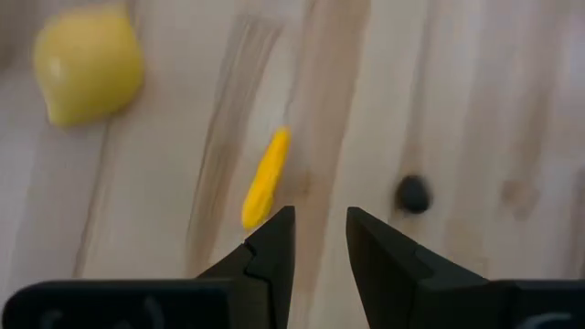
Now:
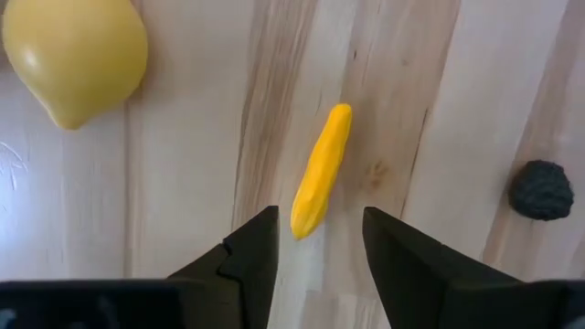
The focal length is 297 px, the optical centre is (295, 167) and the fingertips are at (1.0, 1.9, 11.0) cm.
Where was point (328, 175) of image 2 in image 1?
[273, 179]
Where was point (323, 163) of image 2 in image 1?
[269, 168]
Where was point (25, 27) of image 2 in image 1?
[55, 45]
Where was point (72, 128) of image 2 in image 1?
[62, 129]
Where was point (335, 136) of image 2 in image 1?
[279, 149]
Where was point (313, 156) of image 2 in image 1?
[262, 165]
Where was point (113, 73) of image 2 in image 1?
[114, 88]
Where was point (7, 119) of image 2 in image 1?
out of view
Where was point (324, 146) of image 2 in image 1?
[272, 156]
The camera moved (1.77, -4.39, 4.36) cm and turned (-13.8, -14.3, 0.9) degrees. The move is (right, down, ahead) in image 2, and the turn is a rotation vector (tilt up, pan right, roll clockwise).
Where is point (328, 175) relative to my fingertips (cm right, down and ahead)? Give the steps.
Same point in image 1: (273, 179)
Lens distortion: small
Corrected for the turn = (273, 179) rotated by (13.8, 14.3, -0.9) degrees = (348, 106)
Parallax in y = 106 - 175 = -69 px
Pixels from centre = 106 - 167 = -61 px
Depth = (focal length * move down - pixels from centre * move ahead) / parallax = (297 * (-4.39) - (-61) * 4.36) / (-69) = (-1303.83 - (-265.96)) / (-69) = -1037.87 / (-69) = 15.0 cm
Right of the camera = (x - centre x) * depth / focal length = (328 - 295) * 15.0 / 297 = 1.7 cm
Down from the camera = (y - centre y) * depth / focal length = (175 - 167) * 15.0 / 297 = 0.4 cm
From the fingertips = (right, down, depth) - fingertips = (1.7, 0.4, 15.0) - (1.0, 1.9, 11.0) = (0.7, -1.5, 4.0) cm
Would the fingertips close on that exact spot? no
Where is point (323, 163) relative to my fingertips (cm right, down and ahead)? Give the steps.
Same point in image 1: (269, 168)
Lens distortion: small
Corrected for the turn = (269, 168) rotated by (13.8, 14.3, -0.9) degrees = (344, 94)
Parallax in y = 94 - 163 = -69 px
Pixels from centre = 94 - 167 = -73 px
Depth = (focal length * move down - pixels from centre * move ahead) / parallax = (297 * (-4.39) - (-73) * 4.36) / (-69) = (-1303.83 - (-318.28)) / (-69) = -985.55 / (-69) = 14.3 cm
Right of the camera = (x - centre x) * depth / focal length = (323 - 295) * 14.3 / 297 = 1.3 cm
Down from the camera = (y - centre y) * depth / focal length = (163 - 167) * 14.3 / 297 = -0.2 cm
From the fingertips = (right, down, depth) - fingertips = (1.3, -0.2, 14.3) - (1.0, 1.9, 11.0) = (0.3, -2.1, 3.3) cm
Would the fingertips close on that exact spot? no
